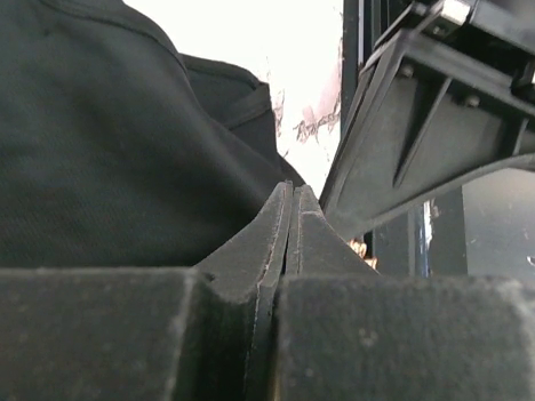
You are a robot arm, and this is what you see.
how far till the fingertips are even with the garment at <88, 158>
Approximately 0.05m.
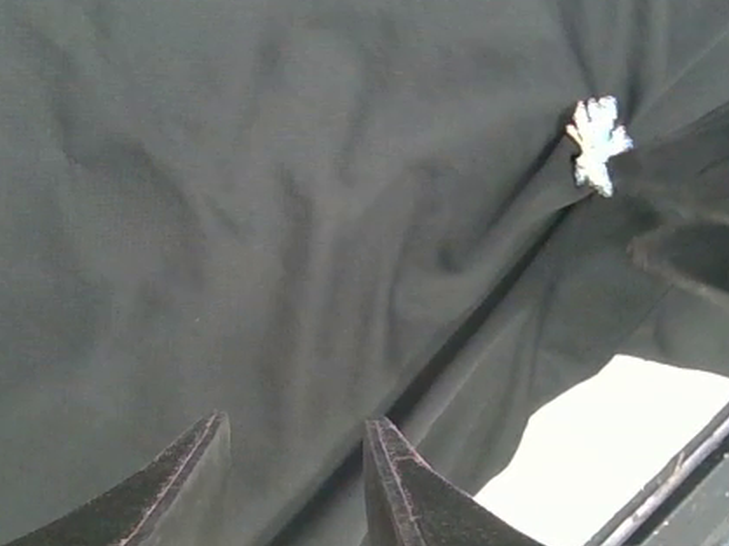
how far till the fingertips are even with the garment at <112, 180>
Approximately 0.08m.
